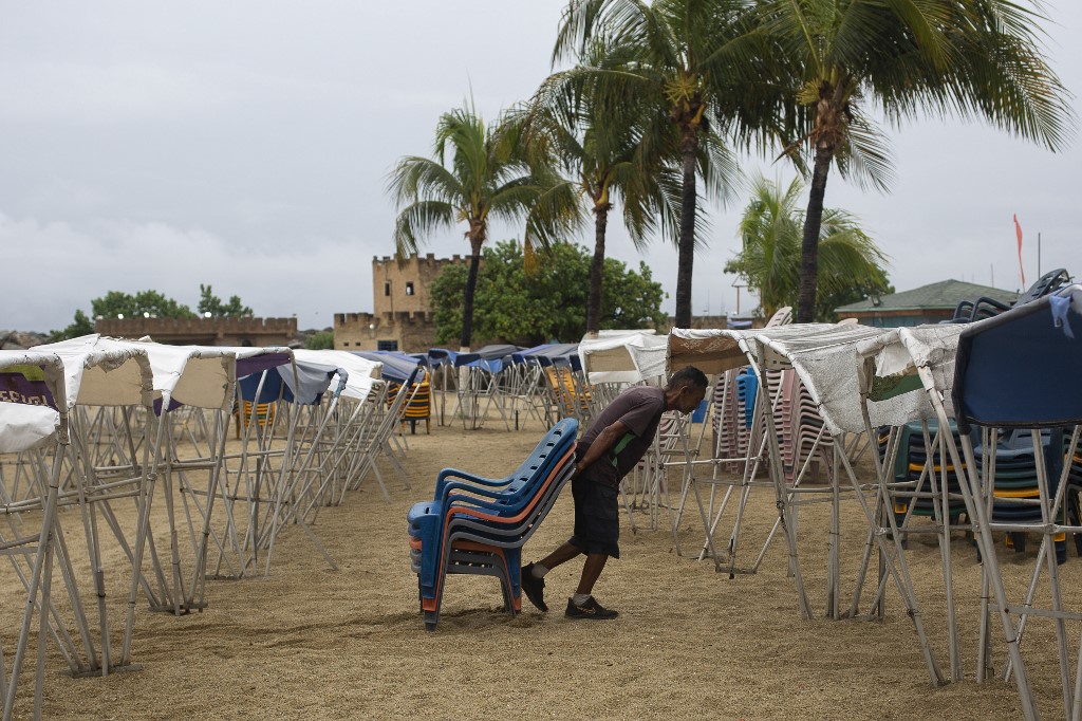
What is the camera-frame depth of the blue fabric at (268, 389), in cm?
820.3
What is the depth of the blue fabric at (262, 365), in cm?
612.1
